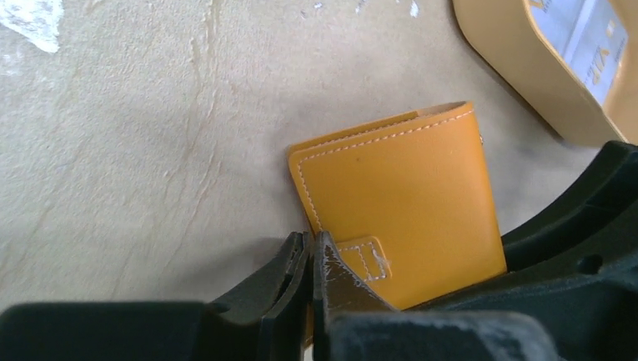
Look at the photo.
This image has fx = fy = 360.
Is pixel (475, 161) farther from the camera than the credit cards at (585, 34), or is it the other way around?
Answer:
The credit cards at (585, 34)
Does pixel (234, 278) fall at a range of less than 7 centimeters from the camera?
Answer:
Nope
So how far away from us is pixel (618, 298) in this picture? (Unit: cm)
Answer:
12.1 centimeters
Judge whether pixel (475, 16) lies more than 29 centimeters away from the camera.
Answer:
Nope
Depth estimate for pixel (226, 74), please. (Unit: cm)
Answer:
13.8 centimeters
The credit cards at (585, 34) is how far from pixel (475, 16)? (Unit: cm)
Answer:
11.3 centimeters
